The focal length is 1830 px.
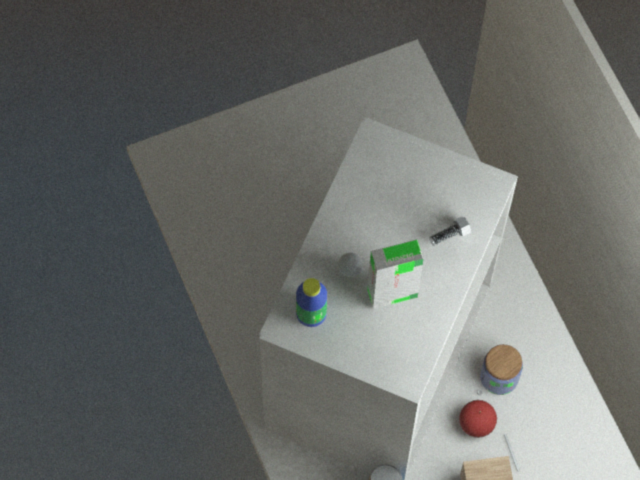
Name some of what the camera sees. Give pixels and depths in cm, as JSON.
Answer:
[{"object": "bottle", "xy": [311, 303], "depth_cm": 317.3}, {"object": "box", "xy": [394, 274], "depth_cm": 315.3}]

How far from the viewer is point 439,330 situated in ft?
10.696

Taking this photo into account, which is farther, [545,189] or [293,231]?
[545,189]

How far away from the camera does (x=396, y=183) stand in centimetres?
337.9

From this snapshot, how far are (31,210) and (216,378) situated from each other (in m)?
0.704

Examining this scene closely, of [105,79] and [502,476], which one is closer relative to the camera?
[502,476]

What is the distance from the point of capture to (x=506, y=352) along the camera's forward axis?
3688 millimetres

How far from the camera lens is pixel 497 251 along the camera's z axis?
3.671 m

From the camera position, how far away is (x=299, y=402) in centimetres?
347.4

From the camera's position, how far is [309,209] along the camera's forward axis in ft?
12.870

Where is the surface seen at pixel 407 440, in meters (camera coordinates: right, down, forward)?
(0.163, 0.374, 3.402)

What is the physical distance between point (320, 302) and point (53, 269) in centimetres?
185.1

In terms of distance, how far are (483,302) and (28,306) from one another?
1502 mm

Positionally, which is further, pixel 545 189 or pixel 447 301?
pixel 545 189

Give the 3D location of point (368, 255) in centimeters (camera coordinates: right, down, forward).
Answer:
(8.8, 2.8, 331.9)

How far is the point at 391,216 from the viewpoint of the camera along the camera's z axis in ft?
10.995

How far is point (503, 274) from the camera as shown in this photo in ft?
12.680

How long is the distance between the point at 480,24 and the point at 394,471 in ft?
6.531
